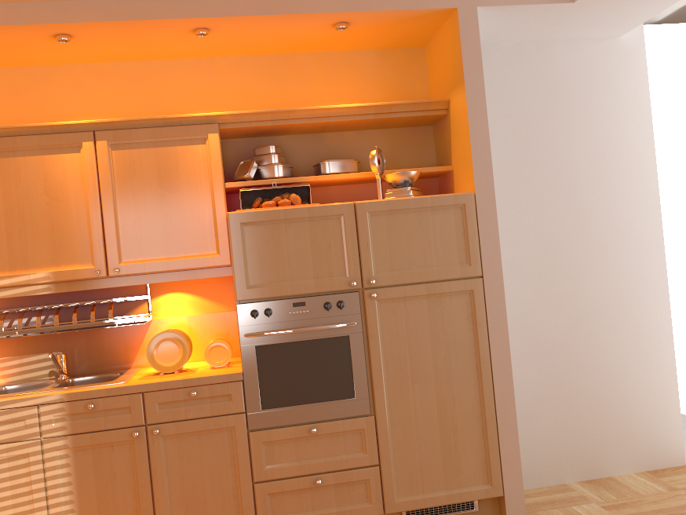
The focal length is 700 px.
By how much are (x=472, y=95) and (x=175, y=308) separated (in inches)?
74.8

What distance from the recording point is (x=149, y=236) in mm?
3431

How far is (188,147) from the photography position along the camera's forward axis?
137 inches

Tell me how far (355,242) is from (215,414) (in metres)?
1.03

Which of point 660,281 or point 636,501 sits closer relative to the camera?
point 636,501

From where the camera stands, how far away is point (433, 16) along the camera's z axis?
11.5ft

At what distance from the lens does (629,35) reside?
4.18 metres

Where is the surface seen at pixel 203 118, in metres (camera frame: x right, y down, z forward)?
(-0.69, -0.69, 3.47)

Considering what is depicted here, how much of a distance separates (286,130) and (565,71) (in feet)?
5.64

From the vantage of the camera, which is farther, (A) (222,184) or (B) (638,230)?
(B) (638,230)

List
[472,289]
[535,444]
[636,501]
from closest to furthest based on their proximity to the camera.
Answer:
[472,289] < [636,501] < [535,444]

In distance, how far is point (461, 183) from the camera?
358cm

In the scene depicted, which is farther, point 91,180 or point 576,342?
point 576,342

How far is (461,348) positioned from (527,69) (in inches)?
69.9

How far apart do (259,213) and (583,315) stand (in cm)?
208

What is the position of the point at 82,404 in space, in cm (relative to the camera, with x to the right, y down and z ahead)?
(-116, 66, 310)

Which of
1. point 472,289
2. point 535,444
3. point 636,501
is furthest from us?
point 535,444

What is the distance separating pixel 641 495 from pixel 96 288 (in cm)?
307

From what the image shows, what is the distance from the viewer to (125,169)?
11.2 feet

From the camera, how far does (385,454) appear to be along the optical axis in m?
3.30

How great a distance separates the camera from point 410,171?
340cm

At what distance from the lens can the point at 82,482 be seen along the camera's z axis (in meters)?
3.11

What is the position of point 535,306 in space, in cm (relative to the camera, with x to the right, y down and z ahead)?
(113, 29, 406)
